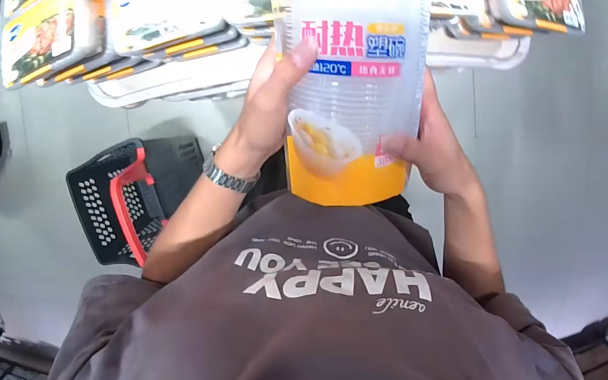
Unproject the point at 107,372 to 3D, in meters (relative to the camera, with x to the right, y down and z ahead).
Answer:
(-0.132, 0.117, 0.168)

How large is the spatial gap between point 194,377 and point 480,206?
30.4 centimetres

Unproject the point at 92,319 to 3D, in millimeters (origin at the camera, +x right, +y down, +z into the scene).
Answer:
(-215, 124, 266)

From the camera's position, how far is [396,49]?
0.212 m

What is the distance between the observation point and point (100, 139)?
1.781 meters

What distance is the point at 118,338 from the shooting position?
0.643ft

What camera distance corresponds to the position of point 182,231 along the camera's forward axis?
0.353 metres

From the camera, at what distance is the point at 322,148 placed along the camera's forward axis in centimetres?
26.0

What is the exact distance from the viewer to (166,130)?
1.578 m

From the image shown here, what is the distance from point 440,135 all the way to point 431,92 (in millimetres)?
41

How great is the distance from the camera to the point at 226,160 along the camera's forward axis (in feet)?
1.005

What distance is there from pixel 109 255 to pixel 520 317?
4.610 feet

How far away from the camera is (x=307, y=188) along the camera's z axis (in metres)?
0.290

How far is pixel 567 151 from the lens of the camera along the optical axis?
177.6 centimetres

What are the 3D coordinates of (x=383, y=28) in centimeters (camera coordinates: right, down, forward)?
(5.2, -11.1, 20.2)

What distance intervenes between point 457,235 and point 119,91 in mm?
741
